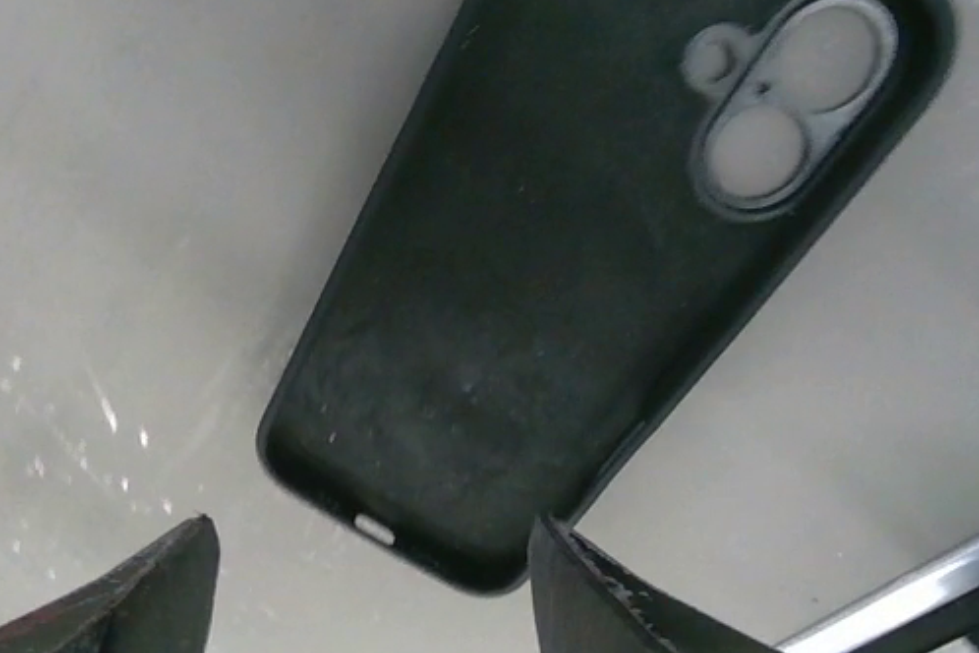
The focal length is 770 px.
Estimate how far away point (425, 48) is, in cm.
14.7
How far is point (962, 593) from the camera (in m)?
0.175
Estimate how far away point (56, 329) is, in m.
0.200
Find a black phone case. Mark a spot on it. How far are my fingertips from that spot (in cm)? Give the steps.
Where the fingertips would meet: pixel (373, 534), depth: about 14.9 cm
Black phone case: pixel (539, 284), depth: about 15.7 cm
Ahead = object depth - fingertip depth = 15.7 - 14.9 = 0.8 cm
Right of the fingertips: about 3.4 cm
Down from the fingertips: about -5.0 cm
Straight-line distance = sqrt(ahead^2 + right^2 + down^2) = sqrt(0.8^2 + 3.4^2 + (-5.0)^2) = 6.1 cm
